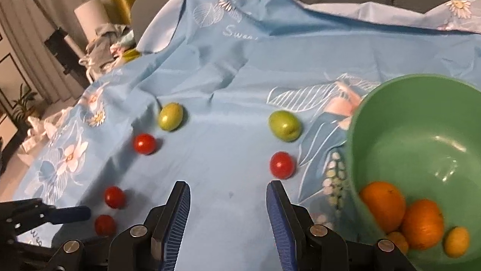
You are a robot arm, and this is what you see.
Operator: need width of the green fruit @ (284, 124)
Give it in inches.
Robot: 1.7
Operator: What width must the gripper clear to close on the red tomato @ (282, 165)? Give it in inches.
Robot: 1.0
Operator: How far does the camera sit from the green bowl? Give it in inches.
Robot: 7.7
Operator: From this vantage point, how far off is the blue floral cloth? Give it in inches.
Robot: 17.2
